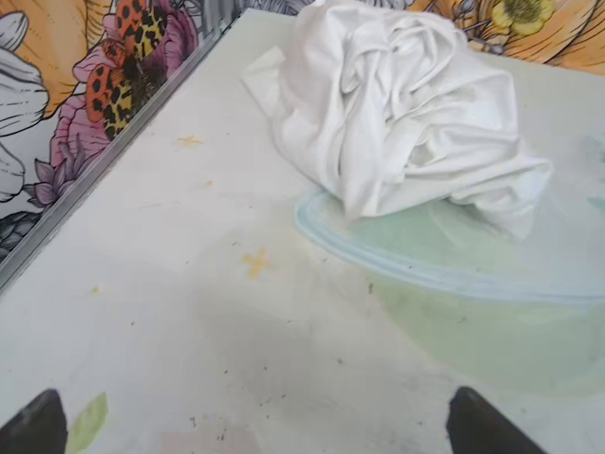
Right now, the white cloth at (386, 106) is 0.22 meters from the gripper tips.
